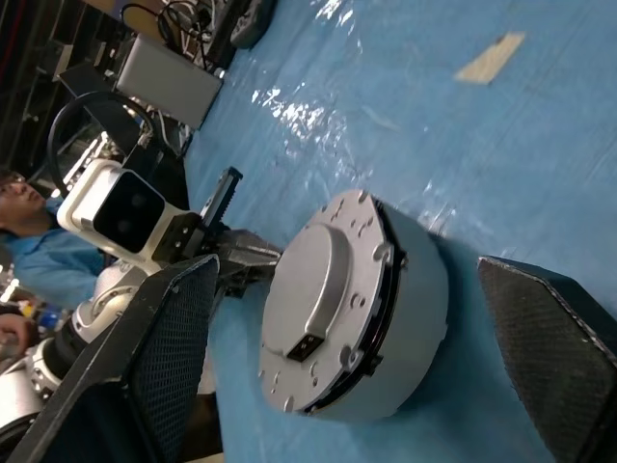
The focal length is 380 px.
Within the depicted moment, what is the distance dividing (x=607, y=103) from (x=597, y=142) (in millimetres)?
14

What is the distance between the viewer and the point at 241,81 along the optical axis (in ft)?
1.921

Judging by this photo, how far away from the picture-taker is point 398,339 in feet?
0.400

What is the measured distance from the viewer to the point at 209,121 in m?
0.688

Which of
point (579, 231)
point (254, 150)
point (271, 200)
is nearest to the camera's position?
point (579, 231)

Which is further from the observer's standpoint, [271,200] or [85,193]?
[271,200]

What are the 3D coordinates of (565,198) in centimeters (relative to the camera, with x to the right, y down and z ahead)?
(8.8, -1.2, 12.6)

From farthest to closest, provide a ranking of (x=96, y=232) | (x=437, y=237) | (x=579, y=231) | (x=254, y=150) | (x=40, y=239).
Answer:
(x=40, y=239) > (x=254, y=150) > (x=96, y=232) > (x=437, y=237) > (x=579, y=231)

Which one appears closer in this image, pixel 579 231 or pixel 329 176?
pixel 579 231

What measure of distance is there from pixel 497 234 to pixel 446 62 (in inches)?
4.25

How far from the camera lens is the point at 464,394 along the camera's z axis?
12.9 centimetres

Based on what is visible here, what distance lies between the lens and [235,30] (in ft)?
2.111

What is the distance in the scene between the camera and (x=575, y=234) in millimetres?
120

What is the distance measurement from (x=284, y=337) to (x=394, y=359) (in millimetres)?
42

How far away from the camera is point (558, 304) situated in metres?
0.069

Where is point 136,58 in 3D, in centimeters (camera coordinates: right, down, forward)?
(-28.9, -30.5, 65.4)

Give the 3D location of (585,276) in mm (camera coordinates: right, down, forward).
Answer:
(86, 13, 114)

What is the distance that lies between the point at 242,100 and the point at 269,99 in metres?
0.118

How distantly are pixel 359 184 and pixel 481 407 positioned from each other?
135 mm

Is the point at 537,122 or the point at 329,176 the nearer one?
the point at 537,122

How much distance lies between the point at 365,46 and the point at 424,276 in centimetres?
21.9

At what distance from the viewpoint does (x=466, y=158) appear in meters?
0.165

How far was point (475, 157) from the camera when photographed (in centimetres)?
16.1
